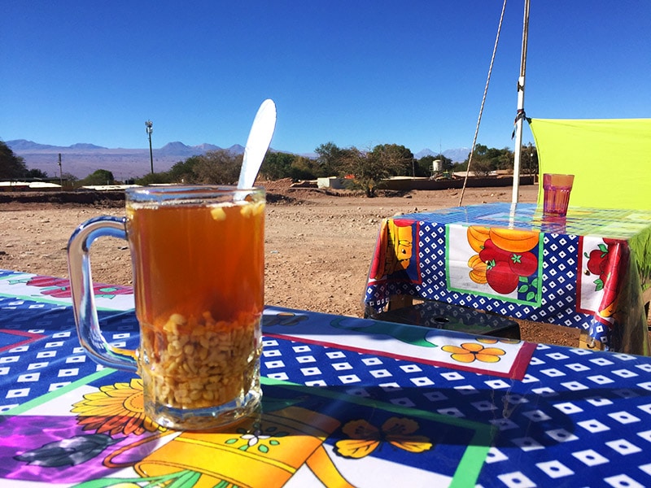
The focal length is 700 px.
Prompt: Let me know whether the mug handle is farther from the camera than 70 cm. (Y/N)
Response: N

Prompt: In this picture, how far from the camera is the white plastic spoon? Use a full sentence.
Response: The distance between the camera and the white plastic spoon comes out to 46.3 cm.

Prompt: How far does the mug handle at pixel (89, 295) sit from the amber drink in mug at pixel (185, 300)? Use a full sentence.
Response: In the real scene, the amber drink in mug at pixel (185, 300) and the mug handle at pixel (89, 295) are separated by 7.2 cm, point to point.

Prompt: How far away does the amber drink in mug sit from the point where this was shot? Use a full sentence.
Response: The amber drink in mug appears at a camera distance of 43.1 cm.

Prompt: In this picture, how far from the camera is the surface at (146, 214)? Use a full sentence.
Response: Measured from the camera, the surface at (146, 214) is 43.2 cm away.

